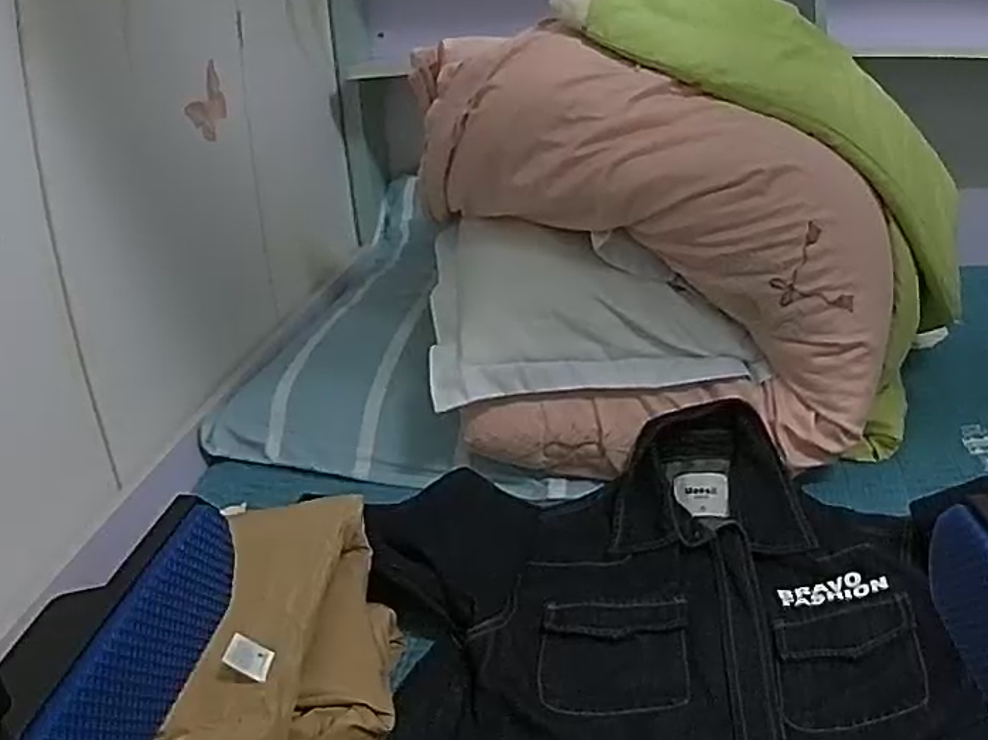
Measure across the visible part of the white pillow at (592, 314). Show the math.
Physical size ≈ 15.1 cm
Edge pixels: (585, 234), (600, 388)
Size in pixels = √((600 - 585)² + (388 - 234)²) = 155 px
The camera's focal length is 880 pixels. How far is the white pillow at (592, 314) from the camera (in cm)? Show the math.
Depth = focal length × physical size / size in pixels = 880 × 15.1 / 155 = 85.7 cm
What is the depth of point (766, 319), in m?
0.806
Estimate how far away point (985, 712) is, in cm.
48.3
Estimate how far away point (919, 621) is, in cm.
57.1
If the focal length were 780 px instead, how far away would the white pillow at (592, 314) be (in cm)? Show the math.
Depth = focal length × physical size / size in pixels = 780 × 15.1 / 155 = 76.0 cm
